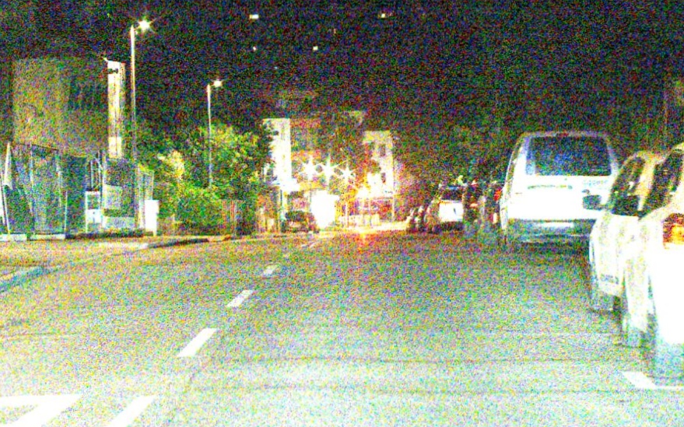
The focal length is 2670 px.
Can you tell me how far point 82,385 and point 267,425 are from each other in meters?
3.35

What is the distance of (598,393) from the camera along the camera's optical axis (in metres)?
15.8

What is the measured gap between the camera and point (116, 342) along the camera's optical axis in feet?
67.6

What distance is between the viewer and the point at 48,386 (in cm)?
1721

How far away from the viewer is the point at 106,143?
69136 mm

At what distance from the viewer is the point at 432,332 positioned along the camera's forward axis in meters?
20.8

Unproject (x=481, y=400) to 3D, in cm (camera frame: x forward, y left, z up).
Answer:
(1537, -80, -107)

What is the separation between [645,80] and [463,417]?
143ft

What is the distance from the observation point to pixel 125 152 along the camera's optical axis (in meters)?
70.2

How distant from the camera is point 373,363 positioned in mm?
17958

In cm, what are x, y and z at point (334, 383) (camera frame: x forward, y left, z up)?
(1649, 4, -105)

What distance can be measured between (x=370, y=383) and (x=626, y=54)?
41455 millimetres

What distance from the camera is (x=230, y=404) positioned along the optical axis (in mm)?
15106

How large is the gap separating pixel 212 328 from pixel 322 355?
3.35 meters

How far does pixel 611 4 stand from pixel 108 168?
47.3 feet

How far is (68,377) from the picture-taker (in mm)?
17668

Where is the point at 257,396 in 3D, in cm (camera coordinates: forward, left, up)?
(1587, 50, -108)
